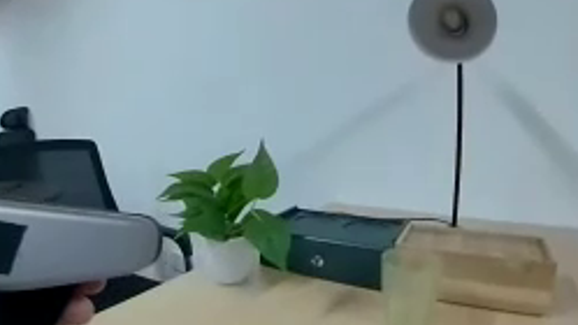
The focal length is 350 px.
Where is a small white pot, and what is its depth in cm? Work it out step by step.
Location: (226, 263)
Edges: (197, 259), (257, 262)
Size in the image = √((257 − 197)² + (262 − 259)²) = 60 px
Physical size ≈ 9.6 cm
Depth = focal length × physical size / size in the image = 350 × 9.6 / 60 = 56.0 cm
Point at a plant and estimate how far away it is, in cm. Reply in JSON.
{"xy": [217, 198], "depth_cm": 54.3}
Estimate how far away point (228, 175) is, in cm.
55.9
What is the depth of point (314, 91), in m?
1.052
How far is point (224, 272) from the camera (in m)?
0.538
